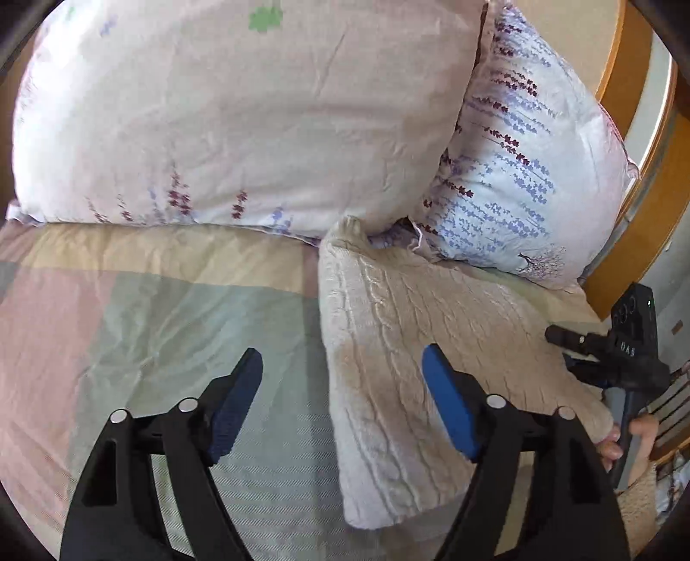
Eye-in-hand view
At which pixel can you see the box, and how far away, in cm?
I'd need a view that shows the box, and this one doesn't.

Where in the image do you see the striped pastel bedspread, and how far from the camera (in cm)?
(151, 327), 17 cm

